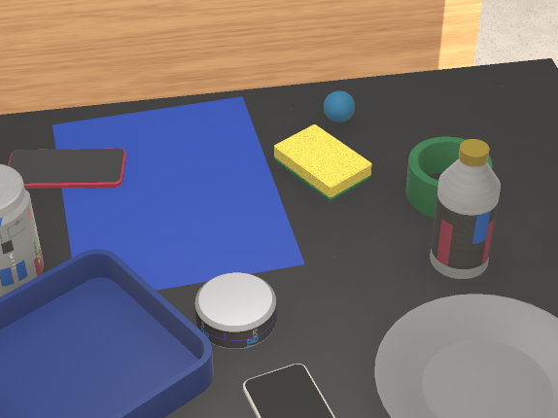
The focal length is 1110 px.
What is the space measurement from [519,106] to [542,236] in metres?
0.25

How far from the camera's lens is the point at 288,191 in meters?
1.34

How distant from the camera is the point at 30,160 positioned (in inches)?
53.92

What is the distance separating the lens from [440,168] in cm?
135.4

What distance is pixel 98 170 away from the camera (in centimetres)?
135.4

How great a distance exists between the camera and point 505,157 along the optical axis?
1380 millimetres

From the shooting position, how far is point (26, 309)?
117.6cm

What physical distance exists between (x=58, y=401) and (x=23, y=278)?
0.541 feet

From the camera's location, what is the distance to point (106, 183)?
4.387ft

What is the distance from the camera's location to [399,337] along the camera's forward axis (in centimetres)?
113.2

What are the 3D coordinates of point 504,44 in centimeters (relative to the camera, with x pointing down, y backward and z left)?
(-40.0, -269.2, -54.6)

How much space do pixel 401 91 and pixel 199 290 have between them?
473 mm

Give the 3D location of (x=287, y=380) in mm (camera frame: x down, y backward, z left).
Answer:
(171, -1104, -8)

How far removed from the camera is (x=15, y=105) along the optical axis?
6.023 ft

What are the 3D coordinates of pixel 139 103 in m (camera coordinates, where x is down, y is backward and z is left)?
(-0.141, -1.473, 0.186)
